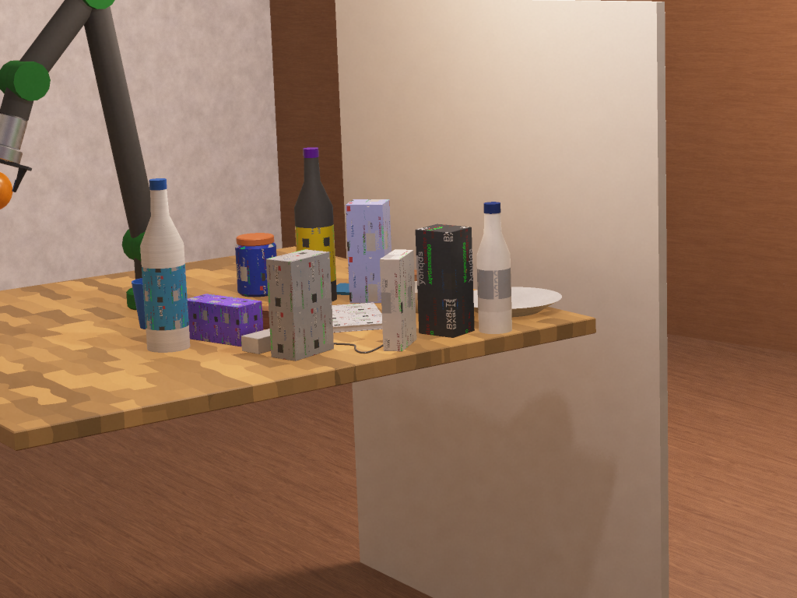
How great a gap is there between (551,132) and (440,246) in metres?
0.52

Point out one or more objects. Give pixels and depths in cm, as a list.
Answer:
- bottle [163, 277]: 309.1 cm

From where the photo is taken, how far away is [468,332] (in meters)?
3.18

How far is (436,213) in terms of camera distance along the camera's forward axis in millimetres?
3898

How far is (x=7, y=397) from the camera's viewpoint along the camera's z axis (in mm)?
2850

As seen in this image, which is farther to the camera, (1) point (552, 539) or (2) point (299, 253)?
(1) point (552, 539)

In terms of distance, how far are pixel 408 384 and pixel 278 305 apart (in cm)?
111.0

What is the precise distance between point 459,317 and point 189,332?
0.49 m

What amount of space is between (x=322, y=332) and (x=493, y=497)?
95.4 centimetres

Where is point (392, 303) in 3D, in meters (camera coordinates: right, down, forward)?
(-0.010, 0.007, 3.045)

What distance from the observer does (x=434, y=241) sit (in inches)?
123.22

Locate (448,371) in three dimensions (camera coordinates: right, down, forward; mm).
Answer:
(112, 160, 3946)

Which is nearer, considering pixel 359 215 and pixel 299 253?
pixel 299 253

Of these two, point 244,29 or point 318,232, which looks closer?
point 318,232

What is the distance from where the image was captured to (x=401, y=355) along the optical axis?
3.03 m

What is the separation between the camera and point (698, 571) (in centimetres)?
423.4

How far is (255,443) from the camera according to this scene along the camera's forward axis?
5450 mm

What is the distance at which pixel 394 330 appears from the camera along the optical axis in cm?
305.4
